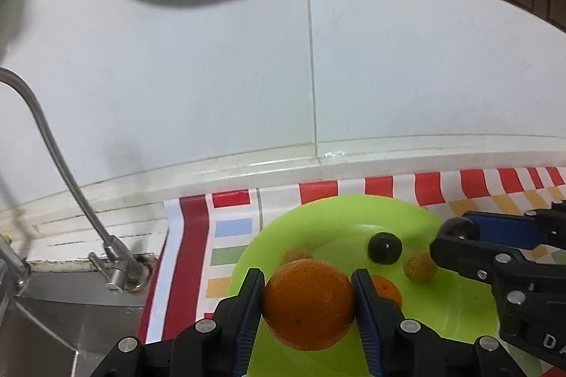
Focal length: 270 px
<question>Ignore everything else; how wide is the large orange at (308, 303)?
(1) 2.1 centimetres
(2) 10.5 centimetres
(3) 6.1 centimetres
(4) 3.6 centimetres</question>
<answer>4</answer>
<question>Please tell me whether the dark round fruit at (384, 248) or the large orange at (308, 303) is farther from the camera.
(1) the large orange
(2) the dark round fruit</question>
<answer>2</answer>
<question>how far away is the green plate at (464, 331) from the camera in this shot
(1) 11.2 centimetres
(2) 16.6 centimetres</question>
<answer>2</answer>
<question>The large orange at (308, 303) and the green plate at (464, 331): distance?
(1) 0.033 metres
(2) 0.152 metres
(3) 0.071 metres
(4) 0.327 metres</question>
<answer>2</answer>
